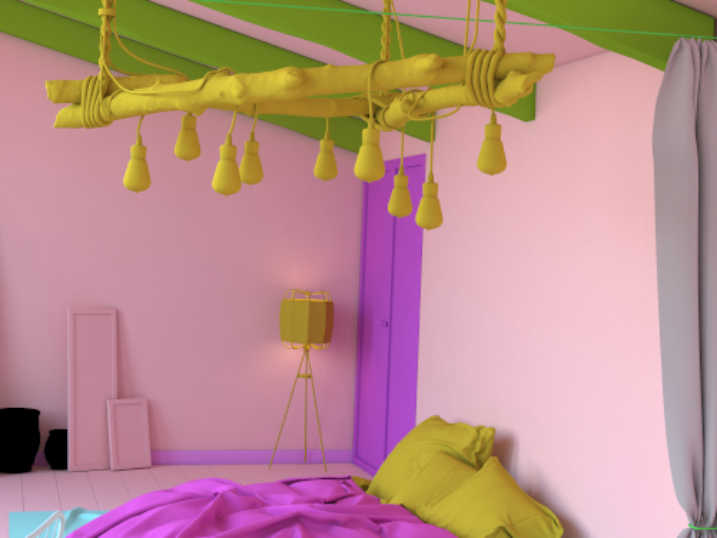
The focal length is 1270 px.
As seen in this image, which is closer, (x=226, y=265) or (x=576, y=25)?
(x=576, y=25)

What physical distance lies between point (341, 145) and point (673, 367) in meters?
5.90

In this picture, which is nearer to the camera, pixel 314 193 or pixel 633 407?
pixel 633 407

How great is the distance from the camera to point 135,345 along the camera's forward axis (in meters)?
10.5

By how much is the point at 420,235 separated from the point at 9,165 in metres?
3.42

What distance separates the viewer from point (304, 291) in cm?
1066

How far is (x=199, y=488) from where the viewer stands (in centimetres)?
750

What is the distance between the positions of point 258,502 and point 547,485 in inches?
63.5

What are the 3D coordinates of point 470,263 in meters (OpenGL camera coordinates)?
(0.74, 0.04, -8.44)

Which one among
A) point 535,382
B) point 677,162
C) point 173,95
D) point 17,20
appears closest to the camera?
point 173,95

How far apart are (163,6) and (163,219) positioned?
2363mm

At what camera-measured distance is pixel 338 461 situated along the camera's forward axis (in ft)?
36.1

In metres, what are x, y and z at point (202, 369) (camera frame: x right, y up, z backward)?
(-1.30, -0.84, -10.69)

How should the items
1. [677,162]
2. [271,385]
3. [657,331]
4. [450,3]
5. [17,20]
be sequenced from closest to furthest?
[677,162]
[657,331]
[450,3]
[17,20]
[271,385]

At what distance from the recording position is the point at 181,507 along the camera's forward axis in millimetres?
7039

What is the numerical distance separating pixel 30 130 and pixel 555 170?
4.92 m

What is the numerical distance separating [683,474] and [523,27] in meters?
2.51

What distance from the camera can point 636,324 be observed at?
6201 mm

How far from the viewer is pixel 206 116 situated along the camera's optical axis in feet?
34.9

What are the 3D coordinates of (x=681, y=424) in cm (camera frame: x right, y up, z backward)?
(134, -64, -528)

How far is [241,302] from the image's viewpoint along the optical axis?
10.8m

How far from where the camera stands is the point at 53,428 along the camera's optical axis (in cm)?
1038

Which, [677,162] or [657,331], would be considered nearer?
[677,162]
